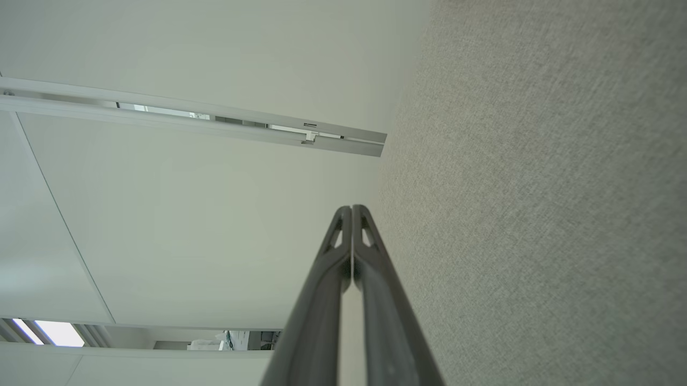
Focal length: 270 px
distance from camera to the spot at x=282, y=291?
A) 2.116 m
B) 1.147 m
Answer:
B) 1.147 m
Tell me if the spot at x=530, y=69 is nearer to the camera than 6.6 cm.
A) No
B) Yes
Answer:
A) No
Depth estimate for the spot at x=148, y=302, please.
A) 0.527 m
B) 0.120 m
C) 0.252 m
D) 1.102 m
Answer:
D) 1.102 m
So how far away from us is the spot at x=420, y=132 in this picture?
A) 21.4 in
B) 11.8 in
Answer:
B) 11.8 in
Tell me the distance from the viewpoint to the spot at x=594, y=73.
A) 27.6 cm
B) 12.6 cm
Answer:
B) 12.6 cm
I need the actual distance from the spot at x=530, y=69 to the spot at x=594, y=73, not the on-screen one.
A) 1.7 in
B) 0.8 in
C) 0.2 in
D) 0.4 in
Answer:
A) 1.7 in
